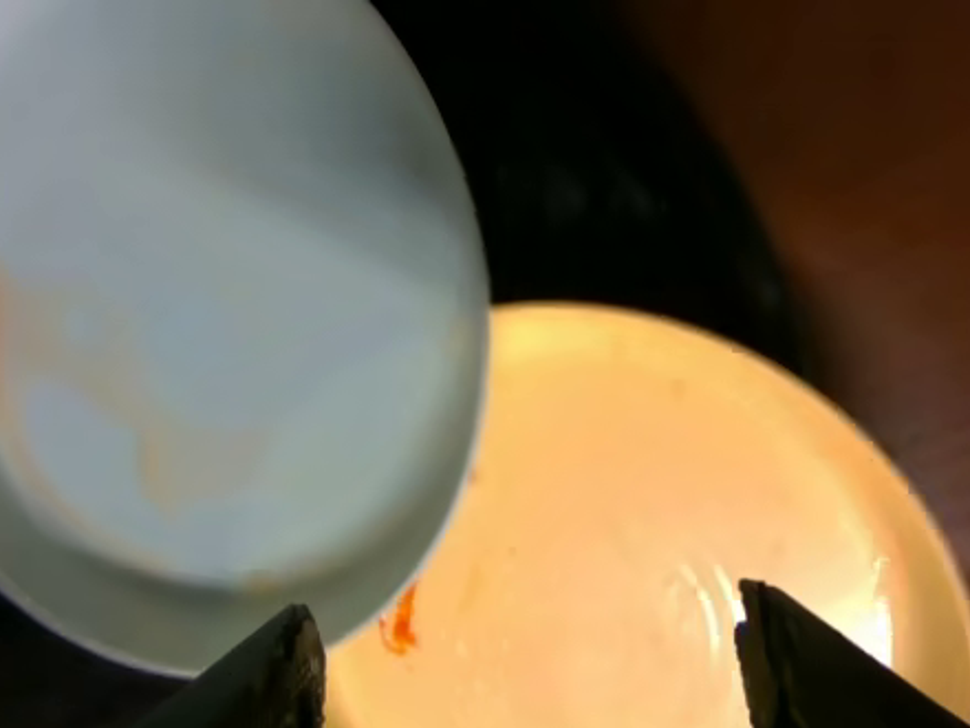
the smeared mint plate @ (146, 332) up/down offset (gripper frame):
up by 0.3 centimetres
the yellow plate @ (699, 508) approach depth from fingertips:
9.1 centimetres
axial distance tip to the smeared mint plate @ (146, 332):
11.8 centimetres
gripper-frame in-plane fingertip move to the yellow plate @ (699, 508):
right by 5.0 centimetres; down by 3.7 centimetres
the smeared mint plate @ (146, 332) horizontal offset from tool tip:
left by 10.5 centimetres
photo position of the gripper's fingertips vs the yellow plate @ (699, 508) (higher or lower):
lower
